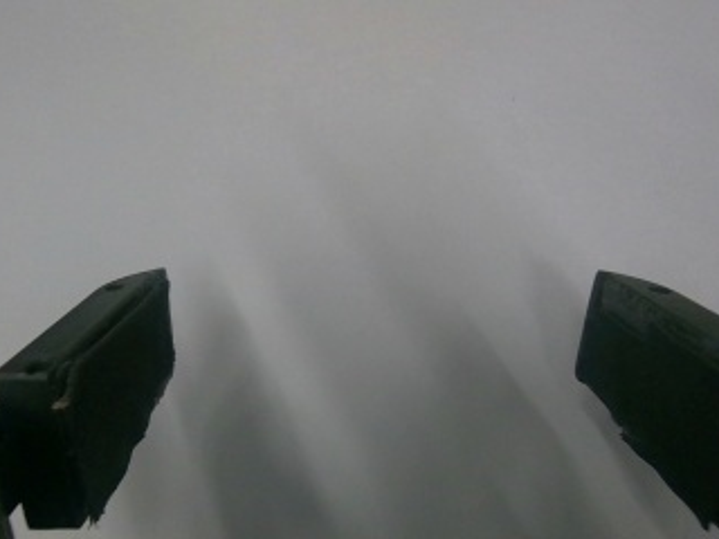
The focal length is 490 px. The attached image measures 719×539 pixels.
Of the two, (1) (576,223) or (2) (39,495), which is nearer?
(2) (39,495)

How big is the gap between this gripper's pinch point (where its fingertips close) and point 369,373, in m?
0.020

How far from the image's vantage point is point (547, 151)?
0.495ft

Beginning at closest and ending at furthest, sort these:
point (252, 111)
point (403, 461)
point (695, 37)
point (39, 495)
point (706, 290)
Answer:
point (39, 495) → point (403, 461) → point (706, 290) → point (252, 111) → point (695, 37)

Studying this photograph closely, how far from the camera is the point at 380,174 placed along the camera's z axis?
14.5cm

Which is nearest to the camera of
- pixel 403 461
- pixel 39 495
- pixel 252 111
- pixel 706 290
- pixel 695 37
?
pixel 39 495

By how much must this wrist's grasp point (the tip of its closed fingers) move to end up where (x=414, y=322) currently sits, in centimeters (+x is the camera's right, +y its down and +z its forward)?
(1.3, 0.7, 1.3)

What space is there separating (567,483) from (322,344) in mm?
63

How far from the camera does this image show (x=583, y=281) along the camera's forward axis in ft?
0.435

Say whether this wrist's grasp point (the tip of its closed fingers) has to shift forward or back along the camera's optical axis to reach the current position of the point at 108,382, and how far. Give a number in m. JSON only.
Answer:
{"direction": "back", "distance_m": 0.047}

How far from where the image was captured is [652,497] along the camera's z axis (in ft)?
0.362

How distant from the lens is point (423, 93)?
16.0 centimetres

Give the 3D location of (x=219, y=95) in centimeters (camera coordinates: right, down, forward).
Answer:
(-4.6, -5.7, 15.6)

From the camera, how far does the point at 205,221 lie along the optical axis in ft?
0.445

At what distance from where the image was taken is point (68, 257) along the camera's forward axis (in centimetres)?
12.9

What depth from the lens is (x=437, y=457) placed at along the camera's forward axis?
11.2 centimetres

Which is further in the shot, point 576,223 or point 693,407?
point 576,223

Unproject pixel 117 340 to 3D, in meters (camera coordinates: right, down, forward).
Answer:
(-0.035, 0.010, 0.068)

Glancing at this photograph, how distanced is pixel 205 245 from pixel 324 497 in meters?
0.071

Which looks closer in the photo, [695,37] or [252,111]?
[252,111]

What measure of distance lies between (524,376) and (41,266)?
5.11 inches

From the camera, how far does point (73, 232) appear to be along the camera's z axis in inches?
5.22

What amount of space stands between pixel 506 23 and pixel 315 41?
68mm

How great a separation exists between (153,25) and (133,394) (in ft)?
0.493

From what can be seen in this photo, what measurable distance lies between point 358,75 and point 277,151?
0.133 ft

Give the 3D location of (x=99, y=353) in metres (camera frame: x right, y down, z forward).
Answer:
(-0.035, 0.011, 0.064)

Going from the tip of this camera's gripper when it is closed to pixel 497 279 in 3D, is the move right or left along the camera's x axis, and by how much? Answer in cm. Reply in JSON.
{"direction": "right", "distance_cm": 3.5}
